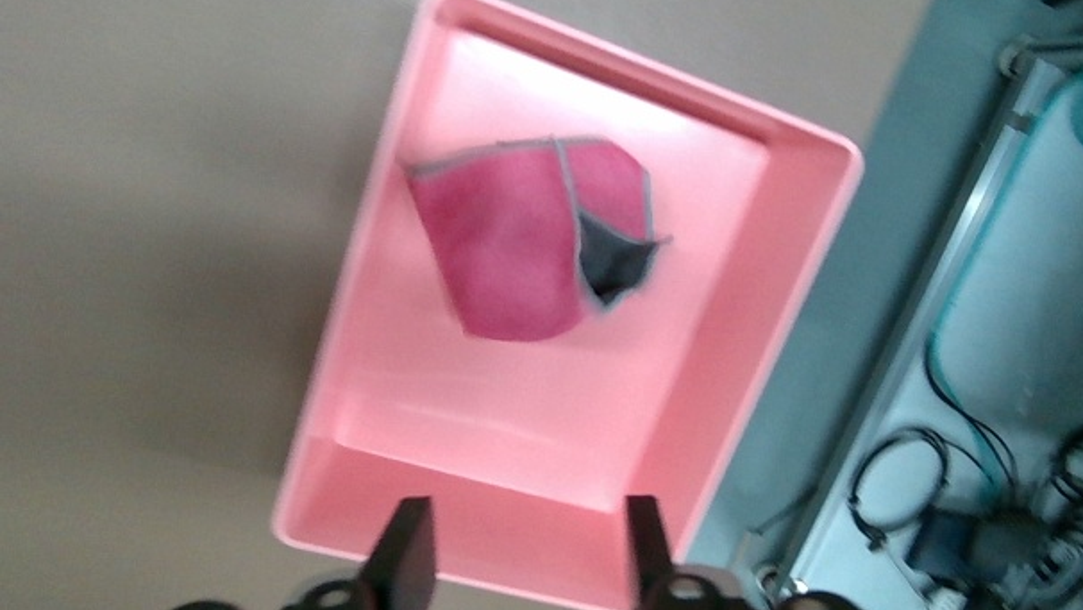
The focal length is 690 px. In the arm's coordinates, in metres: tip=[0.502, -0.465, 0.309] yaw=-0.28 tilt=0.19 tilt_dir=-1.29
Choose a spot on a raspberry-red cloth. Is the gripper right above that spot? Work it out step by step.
Raspberry-red cloth: pixel (517, 247)
Going straight down, the gripper lands at: (506, 251)
Offset right in the image ≈ 0.006 m
Offset up in the image ≈ 0.002 m
Image right, in the arm's axes = (cos(yaw), sin(yaw)) = (cos(-0.28), sin(-0.28)) = (0.961, -0.276)
Image up, in the arm's axes = (-sin(yaw), cos(yaw)) = (0.276, 0.961)
Move = offset right × image right + offset up × image up = 0.006 × (0.961, -0.276) + 0.002 × (0.276, 0.961) = (0.006, 0.000) m
Target = tip + move = (0.502, -0.465) + (0.006, 0.000) = (0.508, -0.465) m
Length of the move = √(0.006² + 0.000²) = 0.006 m
Lined up (within 0.02 m)? 0.006 < 0.02, so yes
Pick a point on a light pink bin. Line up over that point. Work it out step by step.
Light pink bin: pixel (751, 364)
Going straight down, the gripper lands at: (506, 251)
Offset right in the image ≈ 0.142 m
Offset up in the image ≈ -0.063 m
Image right, in the arm's axes = (cos(yaw), sin(yaw)) = (cos(-0.28), sin(-0.28)) = (0.961, -0.276)
Image up, in the arm's axes = (-sin(yaw), cos(yaw)) = (0.276, 0.961)
Move = offset right × image right + offset up × image up = 0.142 × (0.961, -0.276) + (-0.063) × (0.276, 0.961) = (0.119, -0.100) m
Target = tip + move = (0.502, -0.465) + (0.119, -0.100) = (0.621, -0.565) m
Length of the move = √(0.119² + (-0.100)²) = 0.155 m
Lined up already (within 0.02 m)? 0.155 ≥ 0.02, so no
